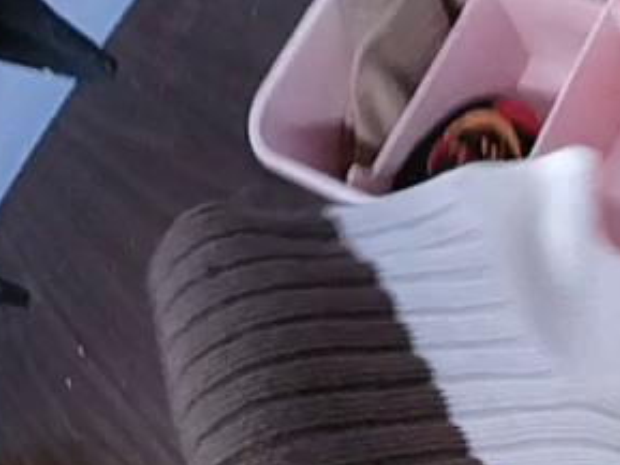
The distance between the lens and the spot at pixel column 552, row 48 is 0.309 meters.
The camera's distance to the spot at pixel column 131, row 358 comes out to 0.416 meters.
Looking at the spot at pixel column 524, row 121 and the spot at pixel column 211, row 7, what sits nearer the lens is the spot at pixel column 524, row 121.
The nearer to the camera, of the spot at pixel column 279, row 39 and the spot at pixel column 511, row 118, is the spot at pixel column 511, row 118.
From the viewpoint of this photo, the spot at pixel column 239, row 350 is 0.096 meters away.
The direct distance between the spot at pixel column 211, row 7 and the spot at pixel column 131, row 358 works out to 0.253 meters.
